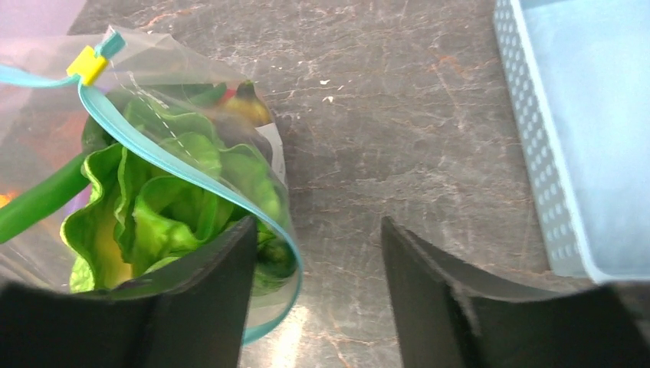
1. Tell me which of the spot at pixel <257, 34> and the spot at pixel <175, 321> is more distant from the lens.
the spot at pixel <257, 34>
2. Work out how far the spot at pixel <257, 34> is from the spot at pixel <360, 278>. Give it in cm. Roughly is fine. Don't use digits.
thirty-four centimetres
3. camera to the spot at pixel <484, 123> longer than camera to the spot at pixel <454, 346>?
yes
4. Which one's nearer, the spot at pixel <360, 278> or the spot at pixel <361, 41>?
the spot at pixel <360, 278>
5. Checking: how far is the spot at pixel <471, 46> from the spot at pixel <454, 346>, in cm? Roughly is fine. Don't use digits.
thirty-six centimetres
6. Along the viewing direction, how far away is the spot at pixel <471, 46>, in cm? Roughly is fine. Don't use digits.
thirty-five centimetres
